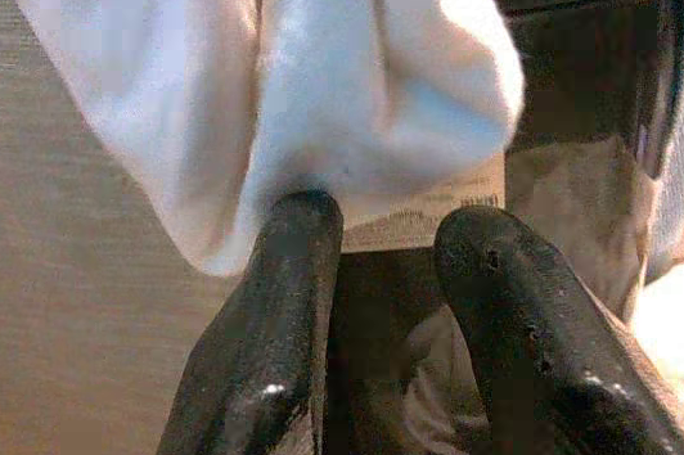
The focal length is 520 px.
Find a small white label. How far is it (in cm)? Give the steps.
Pixel: (409, 226)
Edges: (362, 251), (504, 180)
Span in pixels = √((504 - 362)² + (251 - 180)²) = 159 px
Real span ≈ 4.0 cm
Distance from the camera = focal length · real span / span in pixels = 520 · 4.0 / 159 = 13.1 cm
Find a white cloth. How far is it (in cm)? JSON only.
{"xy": [259, 43], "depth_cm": 8.9}
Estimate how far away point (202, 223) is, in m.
0.11
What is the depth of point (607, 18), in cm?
10.7
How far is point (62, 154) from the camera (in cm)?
13.9
